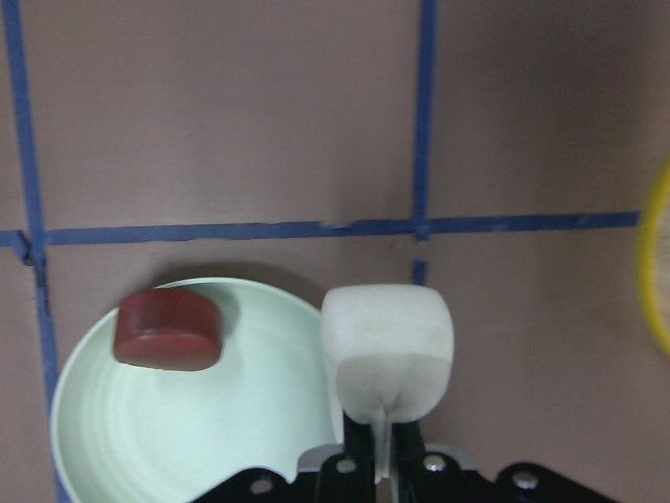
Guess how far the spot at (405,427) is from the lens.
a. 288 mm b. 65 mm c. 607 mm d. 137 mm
d. 137 mm
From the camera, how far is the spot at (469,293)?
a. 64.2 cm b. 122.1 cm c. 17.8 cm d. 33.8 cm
d. 33.8 cm
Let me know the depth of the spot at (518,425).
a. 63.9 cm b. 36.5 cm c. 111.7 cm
b. 36.5 cm
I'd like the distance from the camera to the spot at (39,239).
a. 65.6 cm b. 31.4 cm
b. 31.4 cm
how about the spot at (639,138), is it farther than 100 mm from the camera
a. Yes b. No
a. Yes
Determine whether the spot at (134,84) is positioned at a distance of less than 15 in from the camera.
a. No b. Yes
b. Yes
